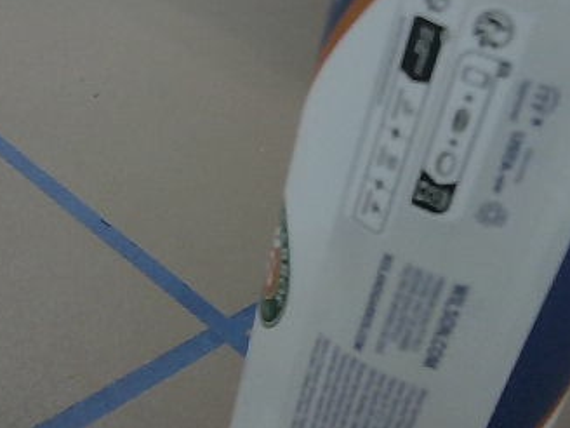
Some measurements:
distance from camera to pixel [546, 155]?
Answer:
13.1 centimetres
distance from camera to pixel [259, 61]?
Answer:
54.8 centimetres
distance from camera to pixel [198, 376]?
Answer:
30.8 centimetres
